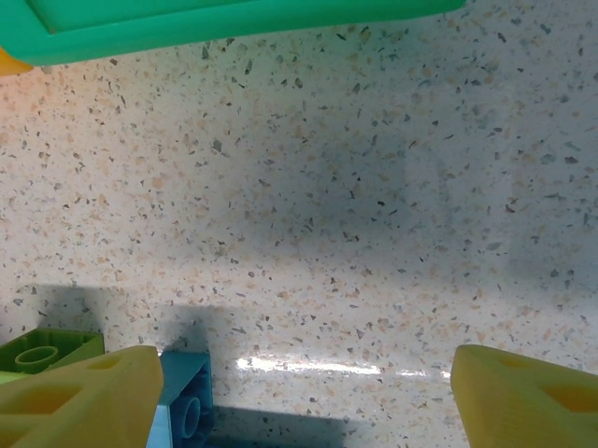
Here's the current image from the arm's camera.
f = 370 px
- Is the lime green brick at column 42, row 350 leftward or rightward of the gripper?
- Left
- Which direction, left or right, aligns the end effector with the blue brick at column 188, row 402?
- Left
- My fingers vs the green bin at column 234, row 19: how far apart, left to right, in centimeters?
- 1.8 centimeters left
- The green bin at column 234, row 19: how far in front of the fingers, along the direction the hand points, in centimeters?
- 3.6 centimeters
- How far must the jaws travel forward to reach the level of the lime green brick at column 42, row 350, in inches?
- 1.4 inches
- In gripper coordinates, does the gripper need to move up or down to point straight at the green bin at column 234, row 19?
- Up
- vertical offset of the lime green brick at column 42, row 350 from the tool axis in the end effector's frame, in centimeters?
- 3.2 centimeters down
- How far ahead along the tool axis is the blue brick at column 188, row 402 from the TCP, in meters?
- 0.018 meters
